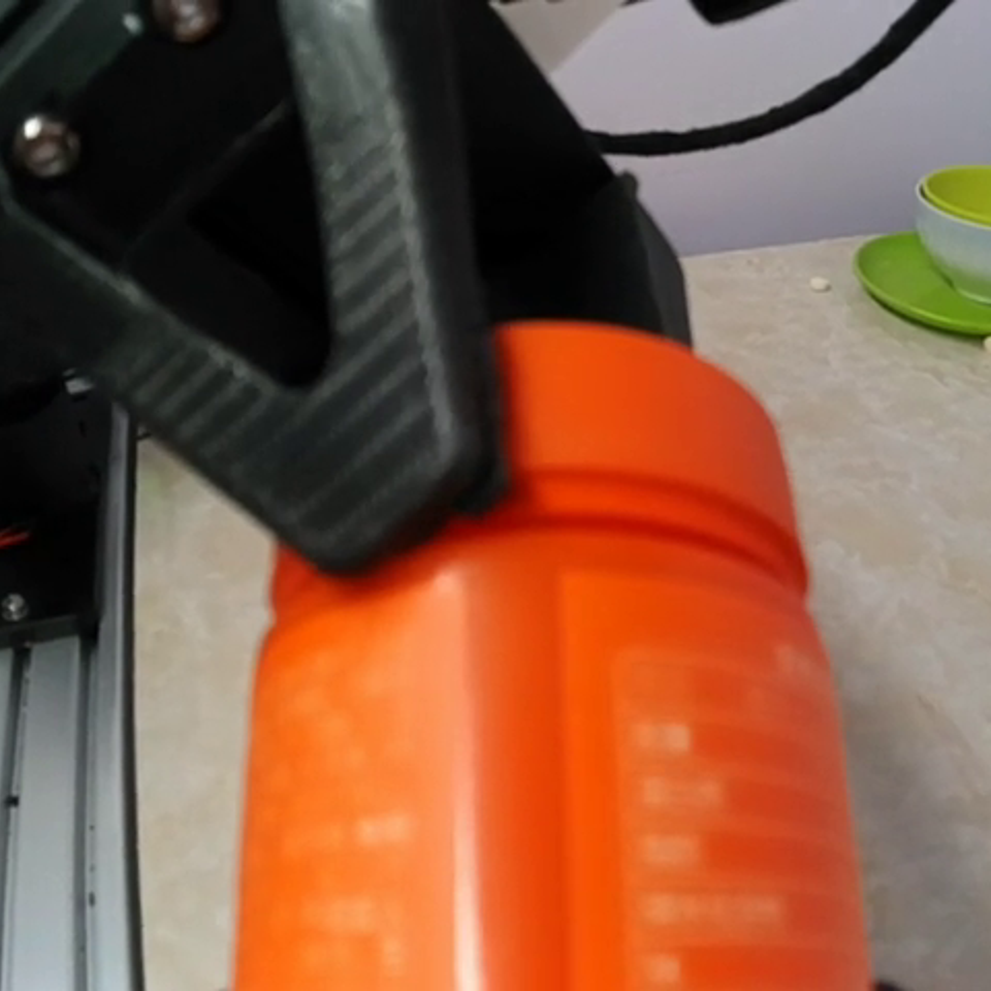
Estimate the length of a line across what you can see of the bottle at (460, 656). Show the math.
Actual span ≈ 4.5 cm
Edges: (263, 656), (824, 656)
Apparent span = 824 − 263 = 561 px
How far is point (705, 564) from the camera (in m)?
0.077
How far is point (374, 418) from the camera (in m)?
0.075
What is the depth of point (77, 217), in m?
0.104
